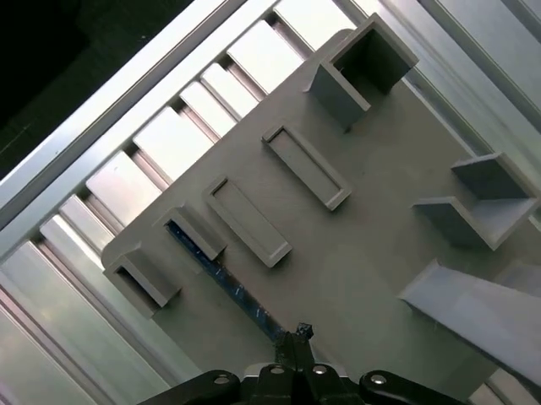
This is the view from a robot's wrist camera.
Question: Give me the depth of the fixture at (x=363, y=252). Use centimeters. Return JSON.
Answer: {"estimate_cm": 20.0}

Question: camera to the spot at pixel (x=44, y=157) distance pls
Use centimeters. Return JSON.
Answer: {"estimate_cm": 20.2}

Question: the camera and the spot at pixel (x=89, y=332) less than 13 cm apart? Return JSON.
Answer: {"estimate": false}

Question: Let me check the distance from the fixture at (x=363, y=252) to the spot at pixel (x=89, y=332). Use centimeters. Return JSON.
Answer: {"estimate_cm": 17.4}

